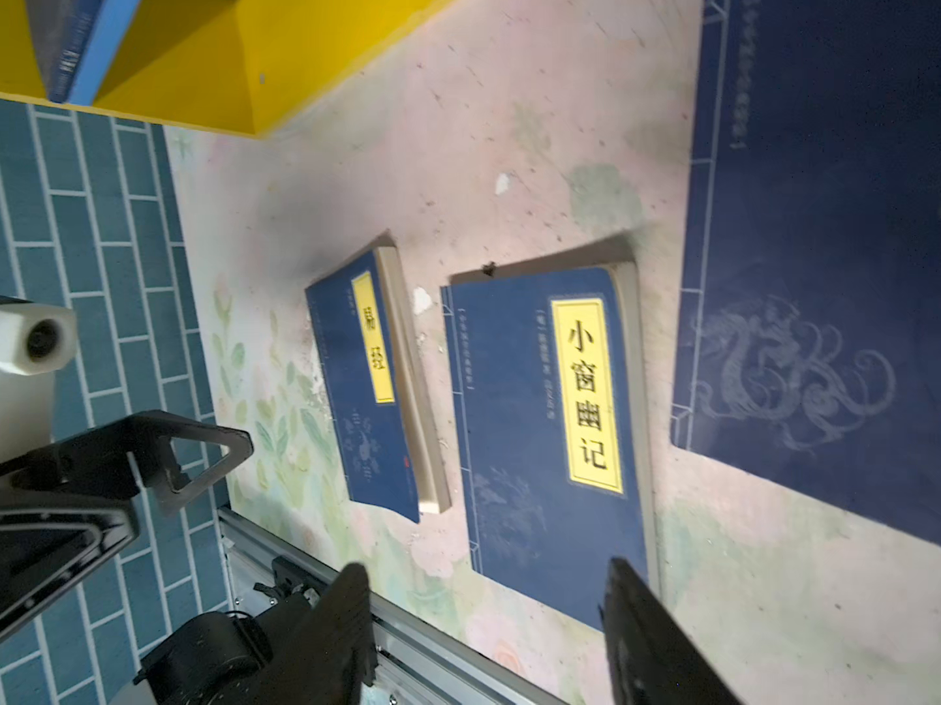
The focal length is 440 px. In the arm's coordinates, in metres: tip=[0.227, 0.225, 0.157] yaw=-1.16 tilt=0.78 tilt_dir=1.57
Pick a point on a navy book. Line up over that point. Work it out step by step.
Navy book: pixel (544, 347)
Where the gripper would land: (686, 409)
Error right in the picture ~ -0.069 m
Error up in the picture ~ 0.016 m
Picture right, in the arm's axes = (cos(yaw), sin(yaw)) = (cos(-1.16), sin(-1.16)) = (0.399, -0.917)
Picture up, in the arm's axes = (-sin(yaw), cos(yaw)) = (0.917, 0.399)
Move = error right * picture right + error up * picture up = -0.069 * (0.399, -0.917) + 0.016 * (0.917, 0.399) = (-0.013, 0.070) m
Goal = tip + move = (0.227, 0.225) + (-0.013, 0.070) = (0.214, 0.295) m
Length of the move = sqrt((-0.013)**2 + 0.070**2) = 0.071 m
Already lined up (within 0.02 m)? 0.071 >= 0.02, so no
